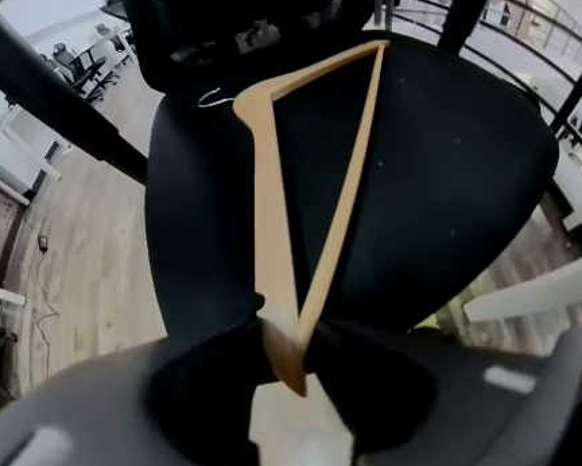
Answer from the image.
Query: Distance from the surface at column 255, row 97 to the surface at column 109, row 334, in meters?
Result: 0.93 m
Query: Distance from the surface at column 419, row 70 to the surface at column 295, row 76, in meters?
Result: 0.17 m
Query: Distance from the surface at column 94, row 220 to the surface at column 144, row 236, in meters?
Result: 0.46 m
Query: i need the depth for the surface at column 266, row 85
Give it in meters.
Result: 0.20 m
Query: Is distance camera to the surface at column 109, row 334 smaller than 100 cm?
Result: yep
